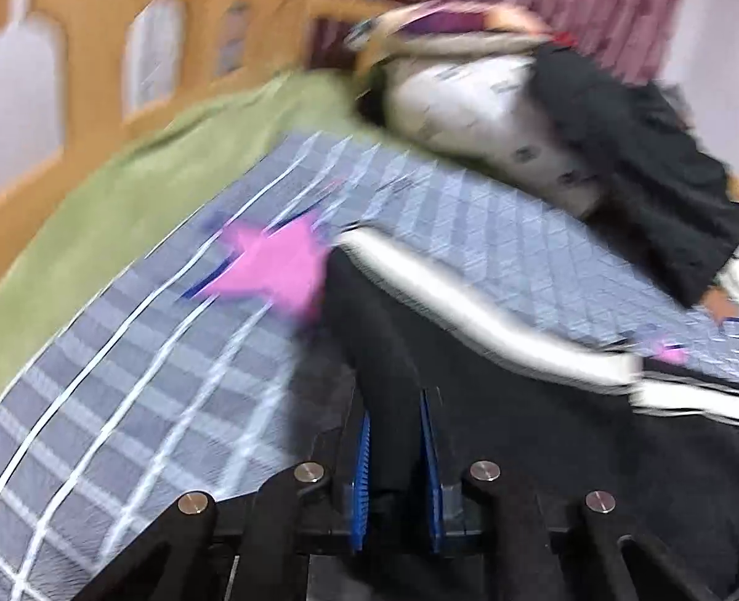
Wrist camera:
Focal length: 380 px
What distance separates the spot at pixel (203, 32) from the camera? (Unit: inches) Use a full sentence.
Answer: The camera sees the spot at pixel (203, 32) at a depth of 18.7 in.
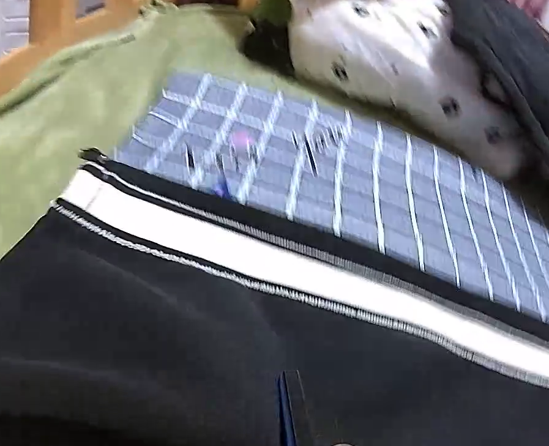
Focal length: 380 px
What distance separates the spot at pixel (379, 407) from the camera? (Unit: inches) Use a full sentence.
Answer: The camera sees the spot at pixel (379, 407) at a depth of 6.1 in.
